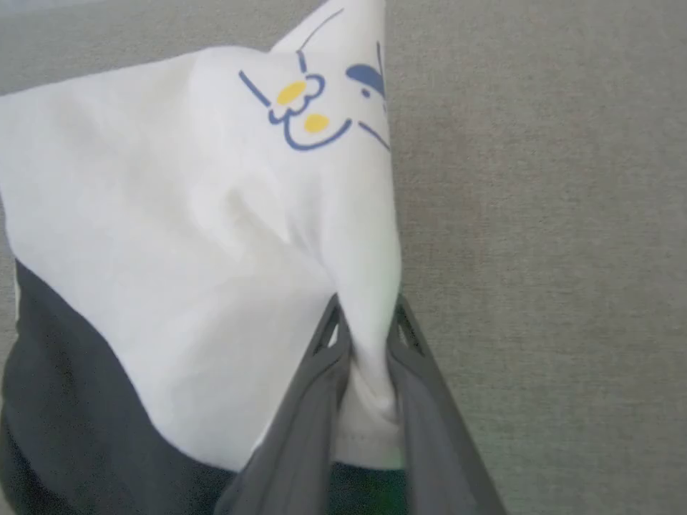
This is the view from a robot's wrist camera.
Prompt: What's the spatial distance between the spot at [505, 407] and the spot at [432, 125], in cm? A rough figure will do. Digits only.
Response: 14

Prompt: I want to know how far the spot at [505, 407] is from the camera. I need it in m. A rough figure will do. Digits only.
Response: 0.13

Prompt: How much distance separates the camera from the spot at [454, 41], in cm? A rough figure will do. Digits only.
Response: 21

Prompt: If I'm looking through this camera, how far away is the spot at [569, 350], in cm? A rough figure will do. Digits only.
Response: 14

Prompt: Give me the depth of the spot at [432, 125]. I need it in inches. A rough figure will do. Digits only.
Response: 7

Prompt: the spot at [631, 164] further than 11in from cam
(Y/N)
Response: N

